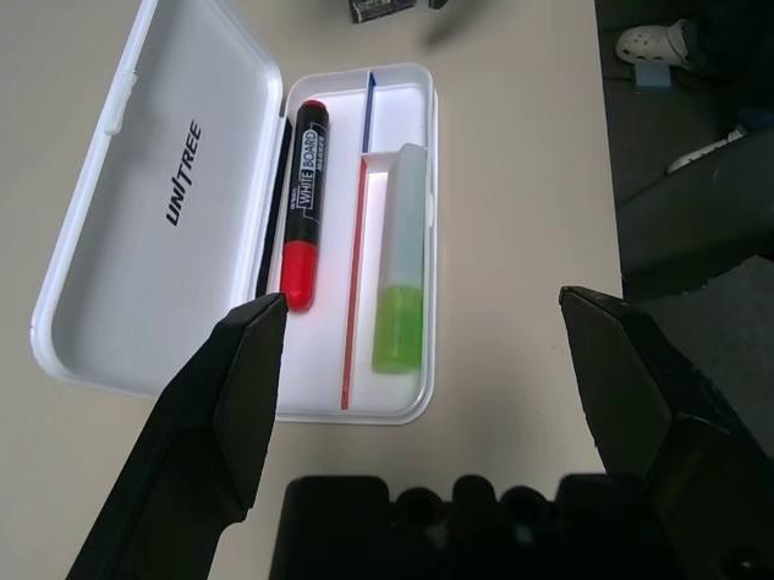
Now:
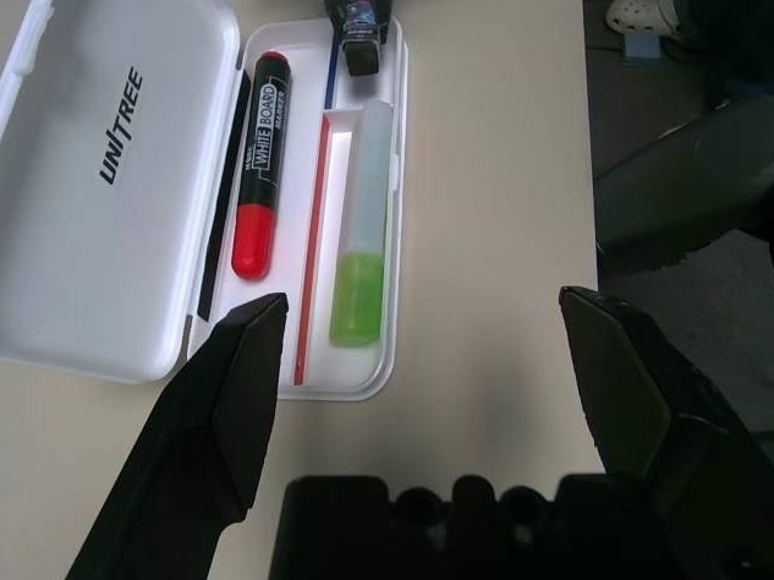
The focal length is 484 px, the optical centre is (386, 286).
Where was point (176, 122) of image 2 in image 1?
[229, 167]
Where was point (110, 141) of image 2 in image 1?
[175, 187]
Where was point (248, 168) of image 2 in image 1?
[293, 207]
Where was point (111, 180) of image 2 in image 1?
[175, 222]
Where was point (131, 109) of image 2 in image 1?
[192, 157]
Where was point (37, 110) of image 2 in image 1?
[118, 163]
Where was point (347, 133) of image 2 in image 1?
[384, 174]
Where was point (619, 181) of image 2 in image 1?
[638, 211]
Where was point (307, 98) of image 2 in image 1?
[345, 142]
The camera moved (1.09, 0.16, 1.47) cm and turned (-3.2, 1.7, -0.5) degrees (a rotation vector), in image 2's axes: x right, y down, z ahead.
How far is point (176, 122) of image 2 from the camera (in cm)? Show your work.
In image 1: (229, 167)
Lens distortion: small
Corrected for the turn = (229, 167) rotated by (3.2, -1.7, 0.5) degrees = (212, 135)
Parallax in x = 212 - 176 = 36 px
Pixels from centre = 212 - 386 = -174 px
Depth = (focal length * move right - pixels from centre * move ahead) / parallax = (484 * 1.09 - (-174) * 1.47) / 36 = (527.56 - (-255.78)) / 36 = 783.34 / 36 = 21.8 cm
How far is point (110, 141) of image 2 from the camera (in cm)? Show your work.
In image 1: (175, 187)
Lens distortion: small
Corrected for the turn = (175, 187) rotated by (3.2, -1.7, 0.5) degrees = (156, 155)
Parallax in x = 156 - 110 = 46 px
Pixels from centre = 156 - 386 = -230 px
Depth = (focal length * move right - pixels from centre * move ahead) / parallax = (484 * 1.09 - (-230) * 1.47) / 46 = (527.56 - (-338.1)) / 46 = 865.66 / 46 = 18.8 cm
